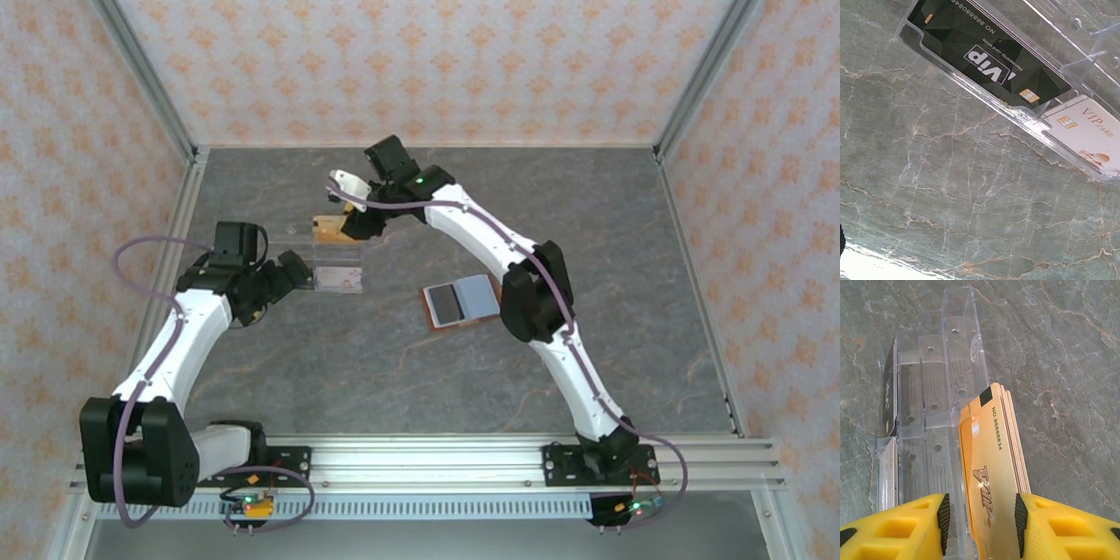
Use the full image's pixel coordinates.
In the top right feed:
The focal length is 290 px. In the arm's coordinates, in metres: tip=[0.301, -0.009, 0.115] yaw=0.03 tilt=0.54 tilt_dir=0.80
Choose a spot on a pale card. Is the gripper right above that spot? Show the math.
Pale card: at (1103, 139)
Going straight down, the gripper lands at: (922, 162)
Error right in the image ≈ 0.114 m
Error up in the image ≈ 0.013 m
Image right, in the arm's axes = (cos(yaw), sin(yaw)) = (cos(0.03), sin(0.03)) = (1.000, 0.030)
Image up, in the arm's axes = (-sin(yaw), cos(yaw)) = (-0.030, 1.000)
Move = error right * image right + error up * image up = 0.114 * (1.000, 0.030) + 0.013 * (-0.030, 1.000) = (0.114, 0.016) m
Goal = tip + move = (0.301, -0.009) + (0.114, 0.016) = (0.415, 0.007) m
Distance to move = sqrt(0.114^2 + 0.016^2) = 0.115 m
Lined up (within 0.02 m)? 0.115 >= 0.02, so no
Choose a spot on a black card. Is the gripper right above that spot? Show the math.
Black card: at (985, 61)
Going straight down, the gripper lands at: (922, 162)
Error right in the image ≈ 0.033 m
Error up in the image ≈ 0.063 m
Image right, in the arm's axes = (cos(yaw), sin(yaw)) = (cos(0.03), sin(0.03)) = (1.000, 0.030)
Image up, in the arm's axes = (-sin(yaw), cos(yaw)) = (-0.030, 1.000)
Move = error right * image right + error up * image up = 0.033 * (1.000, 0.030) + 0.063 * (-0.030, 1.000) = (0.031, 0.064) m
Goal = tip + move = (0.301, -0.009) + (0.031, 0.064) = (0.332, 0.055) m
Distance to move = sqrt(0.031^2 + 0.064^2) = 0.071 m
Lined up (within 0.02 m)? 0.071 >= 0.02, so no
